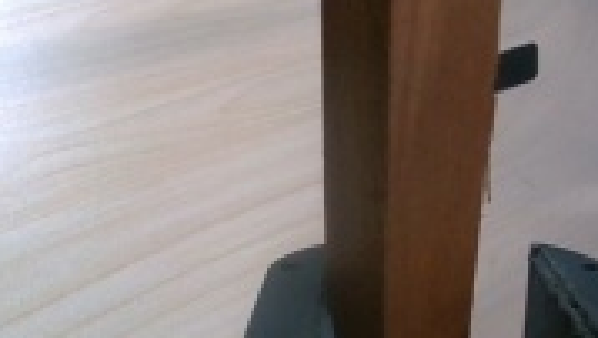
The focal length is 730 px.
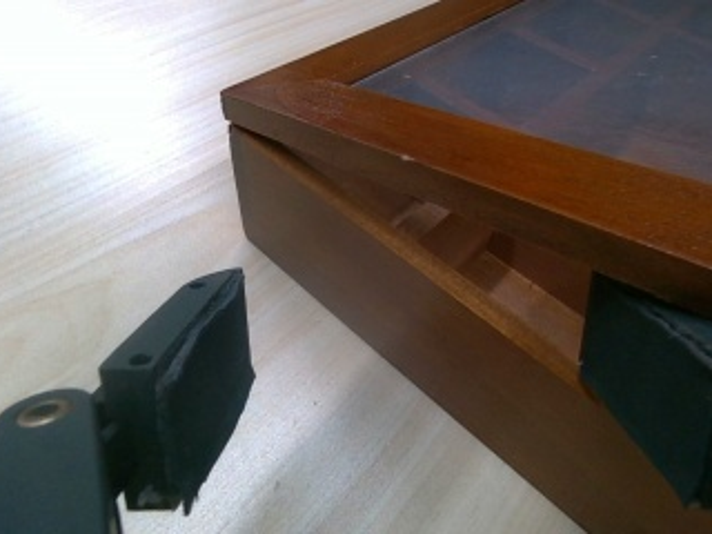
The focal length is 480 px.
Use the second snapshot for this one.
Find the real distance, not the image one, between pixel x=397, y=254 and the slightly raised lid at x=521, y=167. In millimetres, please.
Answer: Around 35 mm.
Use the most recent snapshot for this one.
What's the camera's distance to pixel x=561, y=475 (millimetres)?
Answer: That's 125 mm.
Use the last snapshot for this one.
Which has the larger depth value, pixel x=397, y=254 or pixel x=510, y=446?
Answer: Pixel x=510, y=446 sits farther back.
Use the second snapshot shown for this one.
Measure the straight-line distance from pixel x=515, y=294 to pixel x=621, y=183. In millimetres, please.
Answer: Approximately 96 mm.
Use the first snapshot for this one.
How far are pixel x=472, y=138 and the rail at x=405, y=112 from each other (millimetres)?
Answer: Around 11 mm, point to point.
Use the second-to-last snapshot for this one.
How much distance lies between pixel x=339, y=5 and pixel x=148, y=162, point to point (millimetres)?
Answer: The distance is about 208 mm.
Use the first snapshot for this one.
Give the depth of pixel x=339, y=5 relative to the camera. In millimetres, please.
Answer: 69 mm.
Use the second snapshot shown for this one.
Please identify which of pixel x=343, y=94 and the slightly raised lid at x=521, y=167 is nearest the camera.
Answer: It's the slightly raised lid at x=521, y=167.
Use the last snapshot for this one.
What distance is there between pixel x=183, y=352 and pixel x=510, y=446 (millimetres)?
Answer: Looks like 102 mm.
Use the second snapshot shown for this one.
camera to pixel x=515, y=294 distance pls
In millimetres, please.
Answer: I'd say 177 mm.
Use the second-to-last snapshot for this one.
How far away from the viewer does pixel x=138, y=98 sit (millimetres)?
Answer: Somewhere near 296 mm.
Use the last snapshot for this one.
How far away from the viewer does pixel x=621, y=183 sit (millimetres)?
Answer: Depth: 86 mm.
